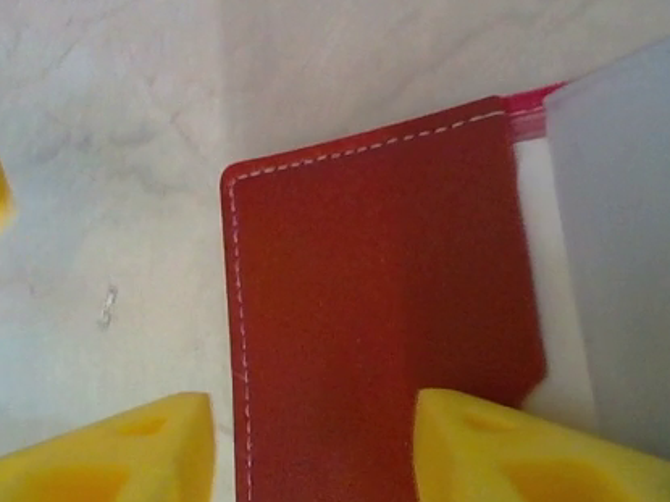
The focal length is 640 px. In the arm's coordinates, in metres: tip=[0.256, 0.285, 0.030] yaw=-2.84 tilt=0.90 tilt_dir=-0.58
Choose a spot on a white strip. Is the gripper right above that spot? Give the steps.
White strip: pixel (551, 283)
Where the gripper would land: (379, 409)
Offset right in the picture ~ 0.030 m
Offset up in the picture ~ 0.020 m
Picture right, in the arm's axes = (cos(yaw), sin(yaw)) = (cos(-2.84), sin(-2.84)) = (-0.955, -0.297)
Picture up, in the arm's axes = (-sin(yaw), cos(yaw)) = (0.297, -0.955)
Move = offset right * picture right + offset up * picture up = 0.030 * (-0.955, -0.297) + 0.020 * (0.297, -0.955) = (-0.023, -0.028) m
Target = tip + move = (0.256, 0.285) + (-0.023, -0.028) = (0.233, 0.257) m
Distance to move = sqrt((-0.023)**2 + (-0.028)**2) = 0.036 m
Lined up (within 0.02 m)? 0.036 >= 0.02, so no
